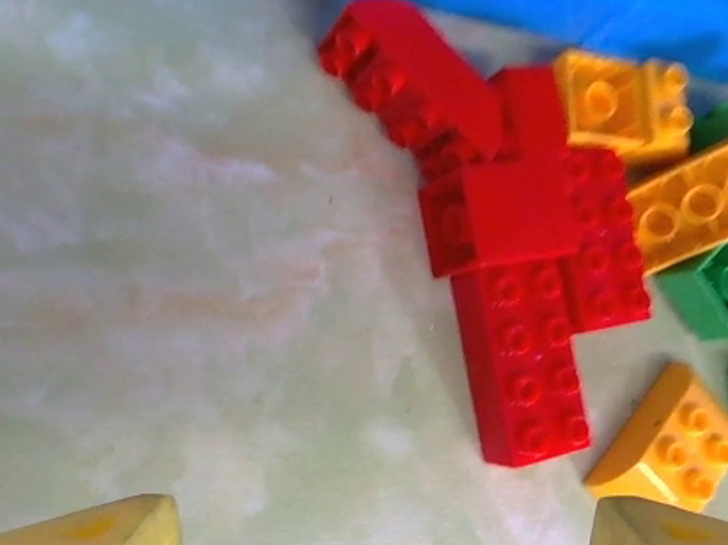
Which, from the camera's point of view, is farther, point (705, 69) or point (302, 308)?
point (705, 69)

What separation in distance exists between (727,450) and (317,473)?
0.486ft

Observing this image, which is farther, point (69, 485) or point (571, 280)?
point (571, 280)

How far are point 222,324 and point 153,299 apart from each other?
0.070 ft

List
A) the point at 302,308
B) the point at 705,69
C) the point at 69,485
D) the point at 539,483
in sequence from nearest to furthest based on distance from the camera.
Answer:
the point at 69,485 < the point at 302,308 < the point at 539,483 < the point at 705,69

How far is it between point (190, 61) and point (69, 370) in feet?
0.328

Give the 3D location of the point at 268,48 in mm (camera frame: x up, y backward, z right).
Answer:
(73, -227, -31)

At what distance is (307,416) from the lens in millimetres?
215

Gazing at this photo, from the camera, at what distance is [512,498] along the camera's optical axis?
23.6cm

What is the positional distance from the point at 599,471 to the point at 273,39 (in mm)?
187

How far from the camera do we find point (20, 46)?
200 mm

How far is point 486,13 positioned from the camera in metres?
0.224

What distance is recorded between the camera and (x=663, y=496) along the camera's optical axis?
9.33 inches

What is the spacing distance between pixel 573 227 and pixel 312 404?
10.0cm

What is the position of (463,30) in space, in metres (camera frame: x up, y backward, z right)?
(0.090, -0.256, 0.037)

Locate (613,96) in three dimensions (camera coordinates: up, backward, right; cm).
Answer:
(6.5, -25.2, 9.2)

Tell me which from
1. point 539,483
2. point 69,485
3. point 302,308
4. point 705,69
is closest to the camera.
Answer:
point 69,485

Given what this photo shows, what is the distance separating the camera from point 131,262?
20.3cm

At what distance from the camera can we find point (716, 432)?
248 mm

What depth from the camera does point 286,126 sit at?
0.740 feet

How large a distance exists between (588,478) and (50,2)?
23.5 centimetres

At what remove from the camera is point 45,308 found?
193 mm

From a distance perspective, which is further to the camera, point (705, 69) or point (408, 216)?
point (705, 69)
